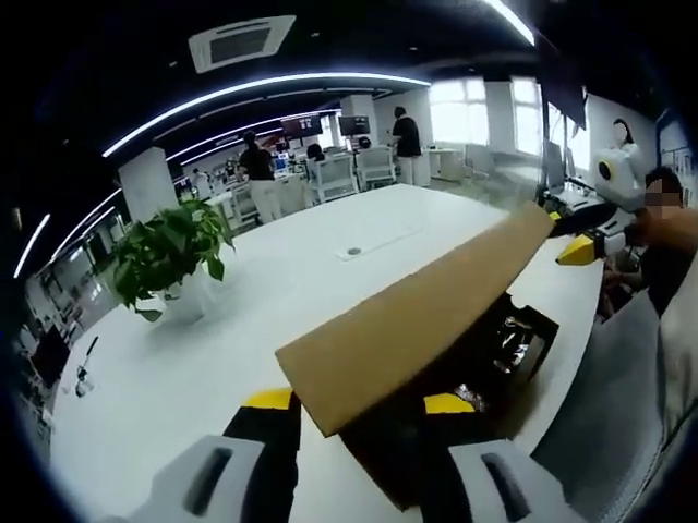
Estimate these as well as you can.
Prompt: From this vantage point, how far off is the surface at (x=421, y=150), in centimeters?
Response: Roughly 333.2 centimeters

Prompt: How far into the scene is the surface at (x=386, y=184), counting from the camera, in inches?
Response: Roughly 125.8 inches

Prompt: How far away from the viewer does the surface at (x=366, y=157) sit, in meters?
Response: Roughly 2.914 meters

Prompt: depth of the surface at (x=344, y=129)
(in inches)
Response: Roughly 115.9 inches

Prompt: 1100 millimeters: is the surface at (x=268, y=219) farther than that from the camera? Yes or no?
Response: Yes

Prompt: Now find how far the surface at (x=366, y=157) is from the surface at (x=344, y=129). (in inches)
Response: Roughly 26.6 inches

